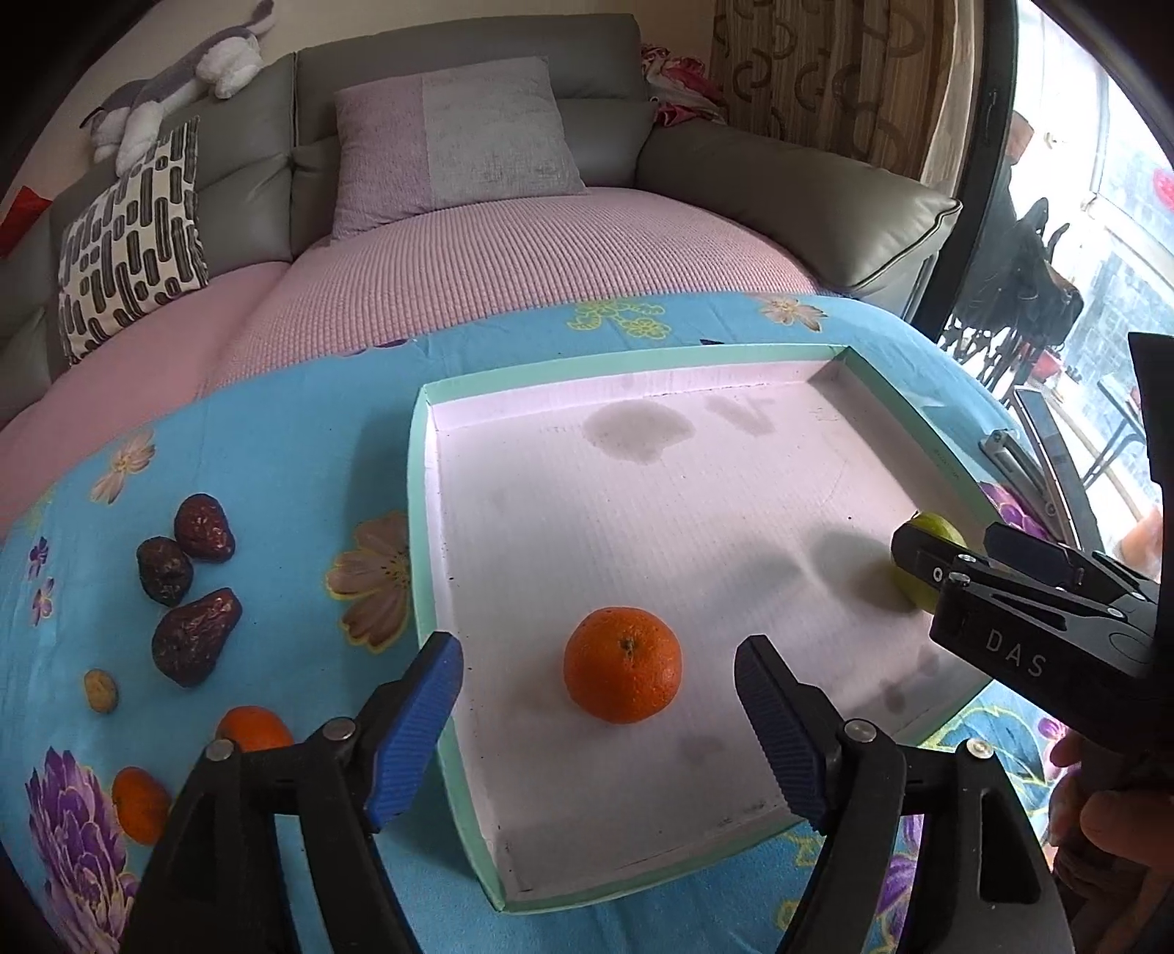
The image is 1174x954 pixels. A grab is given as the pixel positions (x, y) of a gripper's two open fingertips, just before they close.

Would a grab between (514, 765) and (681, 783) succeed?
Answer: No

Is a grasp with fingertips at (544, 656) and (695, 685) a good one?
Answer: Yes

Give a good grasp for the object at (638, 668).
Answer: [[536, 654], [701, 699]]

